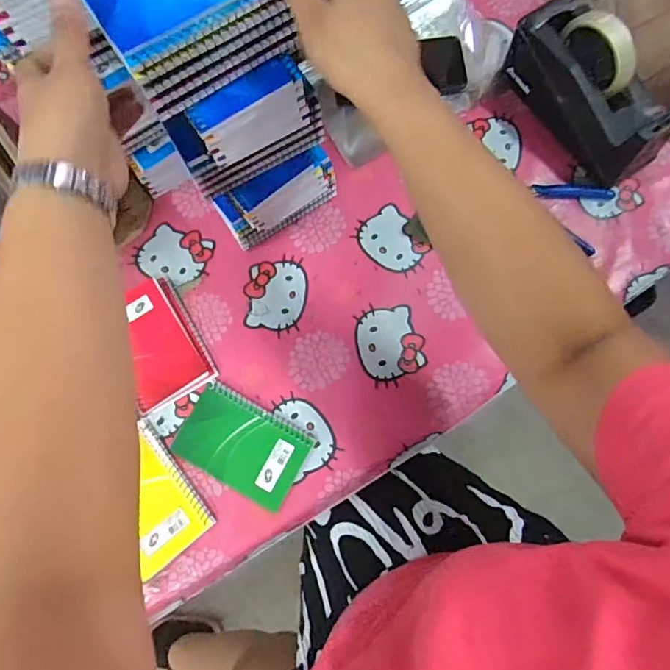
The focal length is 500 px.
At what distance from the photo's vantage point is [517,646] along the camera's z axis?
249mm

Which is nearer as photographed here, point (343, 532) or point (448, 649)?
point (448, 649)

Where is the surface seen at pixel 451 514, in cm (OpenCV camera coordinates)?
(12.2, 18.6, 53.6)

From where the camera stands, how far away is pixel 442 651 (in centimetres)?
26.7

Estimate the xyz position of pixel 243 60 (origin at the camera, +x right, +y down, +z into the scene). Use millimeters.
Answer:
(-67, -203, 357)

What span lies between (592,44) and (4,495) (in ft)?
2.024

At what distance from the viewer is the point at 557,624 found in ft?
0.800

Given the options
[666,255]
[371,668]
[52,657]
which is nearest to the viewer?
[52,657]

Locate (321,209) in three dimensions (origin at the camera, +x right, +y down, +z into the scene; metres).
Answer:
(-0.016, -0.153, 0.594)

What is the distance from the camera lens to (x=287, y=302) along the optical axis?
571 mm

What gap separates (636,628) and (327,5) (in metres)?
0.372

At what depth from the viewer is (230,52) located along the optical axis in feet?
1.137

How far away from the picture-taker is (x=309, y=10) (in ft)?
1.017

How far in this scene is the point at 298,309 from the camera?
22.42 inches

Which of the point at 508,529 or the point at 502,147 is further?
the point at 502,147

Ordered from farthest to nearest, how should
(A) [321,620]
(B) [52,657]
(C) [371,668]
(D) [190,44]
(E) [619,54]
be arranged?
(A) [321,620]
(E) [619,54]
(D) [190,44]
(C) [371,668]
(B) [52,657]

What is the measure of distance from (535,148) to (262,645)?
83.6cm

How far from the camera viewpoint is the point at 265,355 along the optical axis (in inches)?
22.08

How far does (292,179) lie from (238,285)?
0.142 meters

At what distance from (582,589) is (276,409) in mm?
351

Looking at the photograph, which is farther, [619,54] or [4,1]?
[619,54]

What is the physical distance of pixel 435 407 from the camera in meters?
0.535

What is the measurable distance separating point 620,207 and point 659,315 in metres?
1.156
